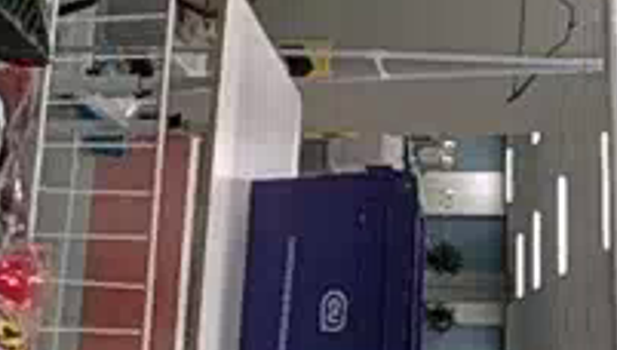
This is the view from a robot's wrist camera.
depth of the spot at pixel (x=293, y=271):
1.24 m
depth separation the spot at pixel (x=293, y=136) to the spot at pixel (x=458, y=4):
0.53 m
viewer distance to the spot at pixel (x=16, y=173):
0.37 m
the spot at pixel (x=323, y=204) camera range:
1.26 m
